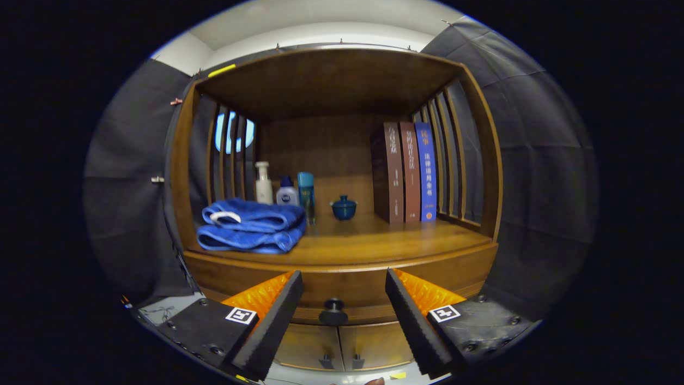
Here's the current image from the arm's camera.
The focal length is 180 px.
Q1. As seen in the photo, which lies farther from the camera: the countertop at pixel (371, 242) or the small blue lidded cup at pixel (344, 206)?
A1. The small blue lidded cup.

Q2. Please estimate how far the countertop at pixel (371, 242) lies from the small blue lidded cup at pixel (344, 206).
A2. 6.8 inches.

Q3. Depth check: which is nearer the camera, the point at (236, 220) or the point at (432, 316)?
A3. The point at (432, 316).

